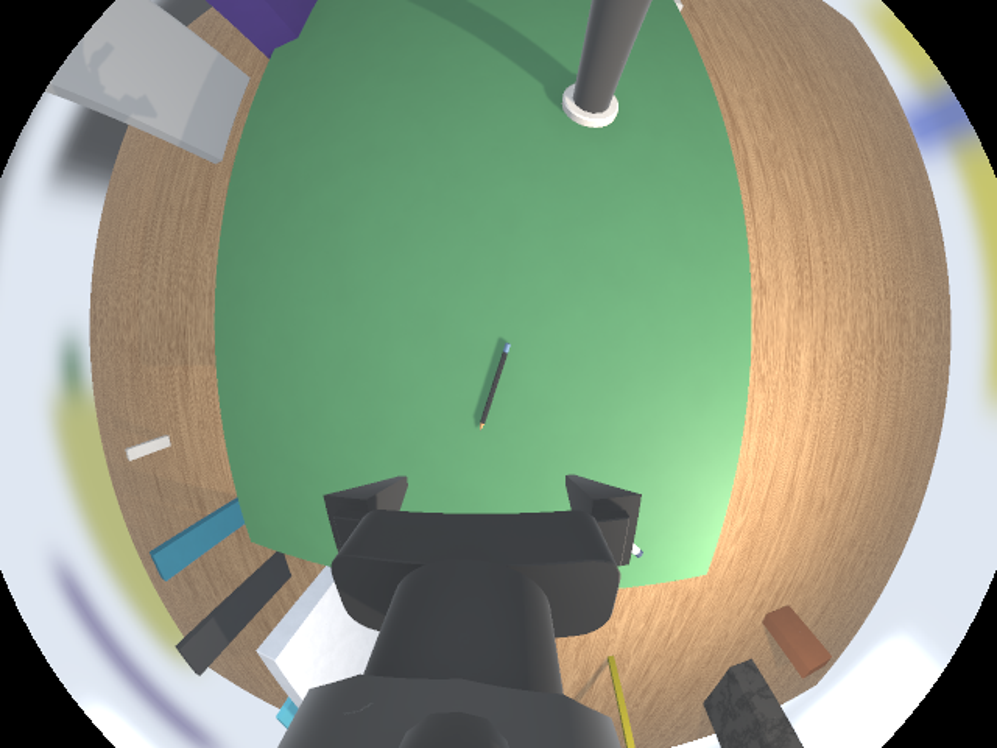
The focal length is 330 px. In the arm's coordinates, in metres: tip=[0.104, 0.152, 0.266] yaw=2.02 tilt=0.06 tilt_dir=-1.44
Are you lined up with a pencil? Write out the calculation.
Pencil: pixel (494, 384)
Spot straight below the gripper: (508, 387)
Offset right in the image ≈ -0.019 m
Offset up in the image ≈ 0.006 m
Image right, in the arm's axes = (cos(yaw), sin(yaw)) = (cos(2.02), sin(2.02)) = (-0.434, 0.901)
Image up, in the arm's axes = (-sin(yaw), cos(yaw)) = (-0.901, -0.434)
Move = offset right × image right + offset up × image up = -0.019 × (-0.434, 0.901) + 0.006 × (-0.901, -0.434) = (0.003, -0.020) m
Target = tip + move = (0.104, 0.152) + (0.003, -0.020) = (0.107, 0.132) m
Length of the move = √(0.003² + (-0.020)²) = 0.02022 m
Lined up (within 0.02 m)? 0.02022 ≥ 0.02, so no
